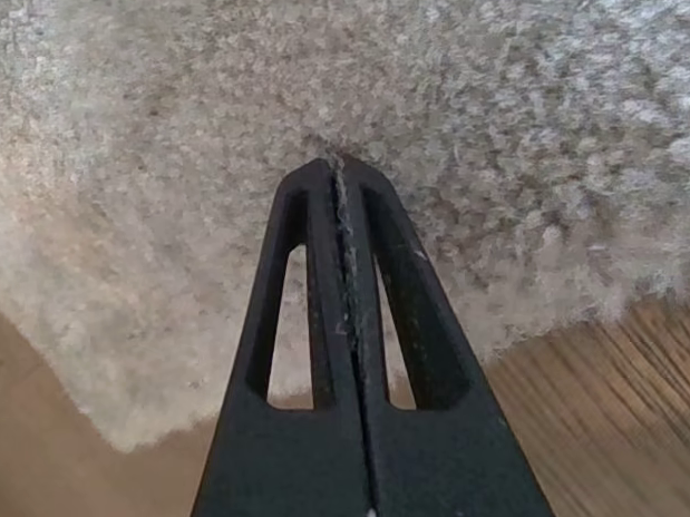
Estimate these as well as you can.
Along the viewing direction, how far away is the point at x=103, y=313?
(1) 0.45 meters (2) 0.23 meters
2
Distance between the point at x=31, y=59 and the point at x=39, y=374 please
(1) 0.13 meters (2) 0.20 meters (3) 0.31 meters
2
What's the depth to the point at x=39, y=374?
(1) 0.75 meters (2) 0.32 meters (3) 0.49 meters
2
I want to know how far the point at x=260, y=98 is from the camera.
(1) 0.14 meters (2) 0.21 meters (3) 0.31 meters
1
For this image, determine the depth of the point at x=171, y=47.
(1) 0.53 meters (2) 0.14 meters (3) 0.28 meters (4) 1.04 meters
2
